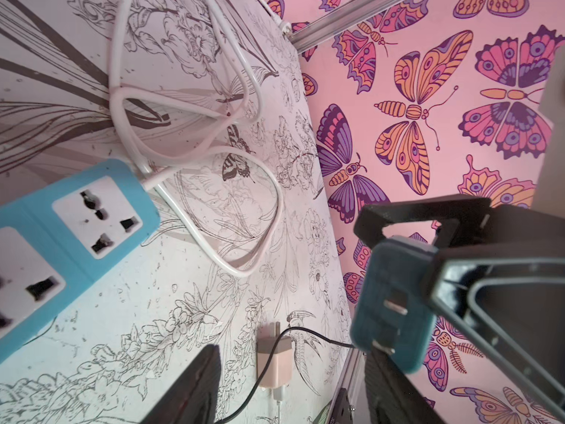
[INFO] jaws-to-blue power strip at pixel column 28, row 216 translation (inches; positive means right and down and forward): (-4.7, -1.5, +1.5)
